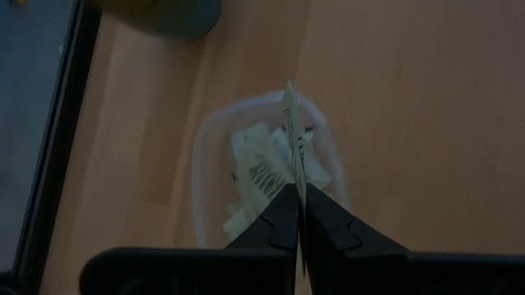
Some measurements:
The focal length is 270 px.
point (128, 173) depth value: 262 mm
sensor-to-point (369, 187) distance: 186 mm
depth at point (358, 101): 195 mm
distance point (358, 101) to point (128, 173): 223 mm
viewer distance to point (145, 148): 258 mm
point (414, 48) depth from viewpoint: 186 mm
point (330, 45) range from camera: 206 mm
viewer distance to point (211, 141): 234 mm
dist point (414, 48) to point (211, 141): 172 mm
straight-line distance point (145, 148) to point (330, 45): 194 mm
